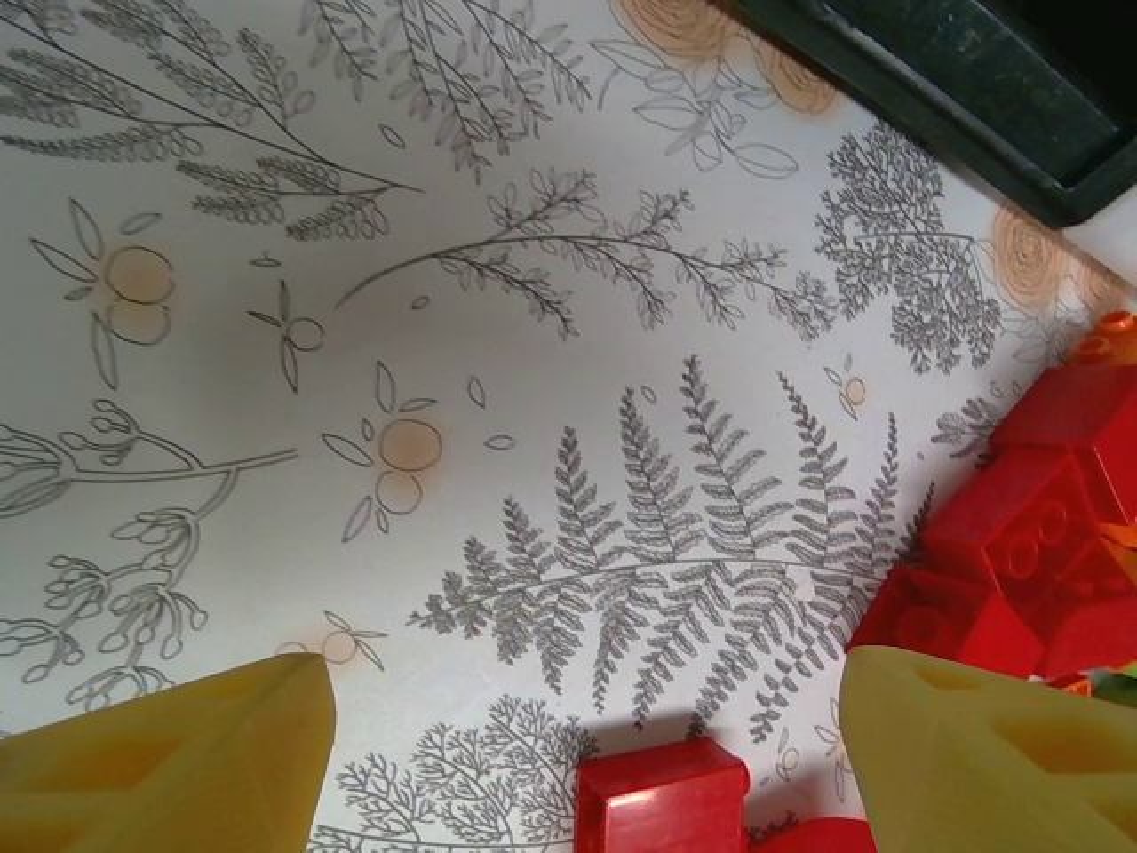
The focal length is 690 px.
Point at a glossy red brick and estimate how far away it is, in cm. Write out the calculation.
Position in the image: (1013, 528)
Edge pixels: (970, 479), (1061, 571)
Size in the image = sqrt((1061 - 970)^2 + (571 - 479)^2) = 129 px
True size ≈ 3.6 cm
Distance from the camera = focal length * true size / size in the image = 690 * 3.6 / 129 = 19.3 cm
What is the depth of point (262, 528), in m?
0.133
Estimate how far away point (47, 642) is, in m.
0.120
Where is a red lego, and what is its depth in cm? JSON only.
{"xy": [668, 798], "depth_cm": 15.8}
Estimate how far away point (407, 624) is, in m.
0.146
